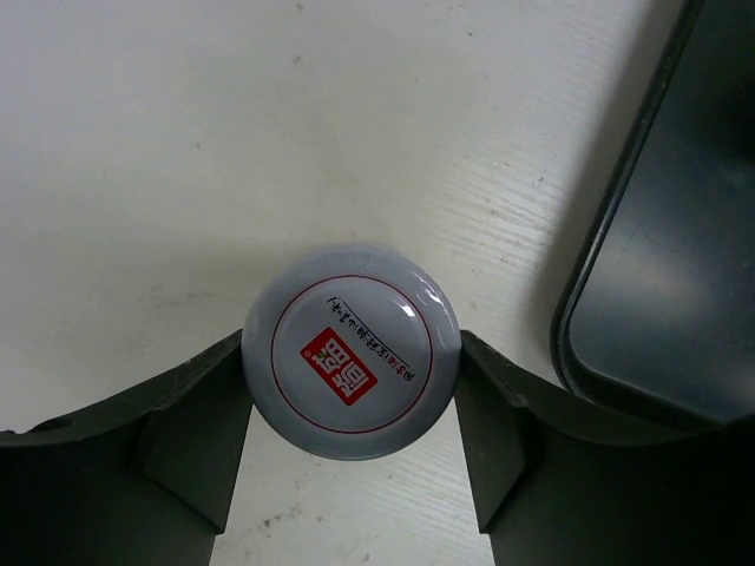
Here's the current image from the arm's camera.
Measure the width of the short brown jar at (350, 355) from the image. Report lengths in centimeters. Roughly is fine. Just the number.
6
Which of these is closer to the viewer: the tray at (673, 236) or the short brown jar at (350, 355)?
short brown jar
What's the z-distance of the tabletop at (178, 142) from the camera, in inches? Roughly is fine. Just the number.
9
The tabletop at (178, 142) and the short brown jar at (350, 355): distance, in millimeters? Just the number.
159
